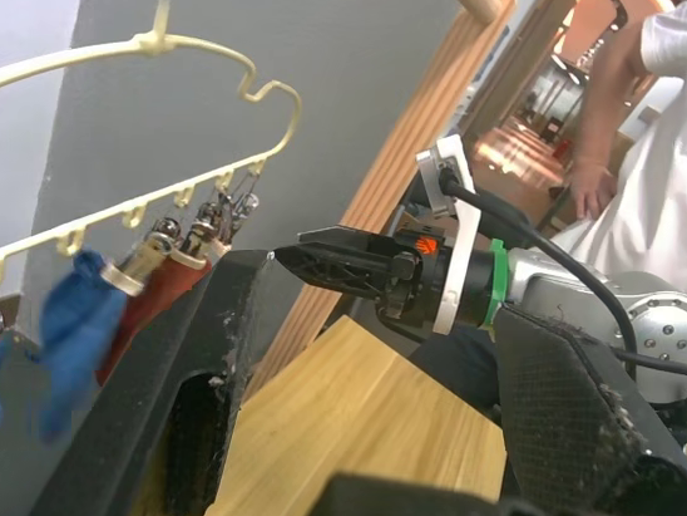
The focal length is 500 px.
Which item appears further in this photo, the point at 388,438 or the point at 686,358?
the point at 388,438

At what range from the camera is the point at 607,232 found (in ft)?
2.547

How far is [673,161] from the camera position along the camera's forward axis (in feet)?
2.380

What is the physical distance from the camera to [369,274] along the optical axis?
0.863 feet

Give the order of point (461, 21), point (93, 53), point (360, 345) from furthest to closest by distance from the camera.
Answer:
point (360, 345) → point (461, 21) → point (93, 53)

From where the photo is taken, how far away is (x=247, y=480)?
44.7cm

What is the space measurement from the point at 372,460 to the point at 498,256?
32.0 cm

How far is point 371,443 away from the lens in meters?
0.523

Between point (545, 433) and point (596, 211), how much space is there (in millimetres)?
891

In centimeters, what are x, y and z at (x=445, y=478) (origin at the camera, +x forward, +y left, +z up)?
(50.9, -10.8, -23.3)

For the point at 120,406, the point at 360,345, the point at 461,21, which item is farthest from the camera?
the point at 360,345

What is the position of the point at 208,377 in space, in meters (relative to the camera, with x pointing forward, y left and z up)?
(0.061, 0.017, -0.015)

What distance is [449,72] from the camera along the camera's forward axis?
0.421m

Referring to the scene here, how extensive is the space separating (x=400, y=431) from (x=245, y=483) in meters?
0.187

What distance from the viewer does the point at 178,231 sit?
247 millimetres

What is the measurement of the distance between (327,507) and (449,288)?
223 millimetres

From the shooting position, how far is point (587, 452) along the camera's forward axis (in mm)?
67

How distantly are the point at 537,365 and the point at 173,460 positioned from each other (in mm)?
60

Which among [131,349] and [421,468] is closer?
[131,349]

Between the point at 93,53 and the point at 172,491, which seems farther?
the point at 93,53

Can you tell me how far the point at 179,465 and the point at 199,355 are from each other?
1.5 cm

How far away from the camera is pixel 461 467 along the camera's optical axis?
524 mm

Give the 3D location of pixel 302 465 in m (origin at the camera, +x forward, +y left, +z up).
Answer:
(0.476, 0.040, -0.203)
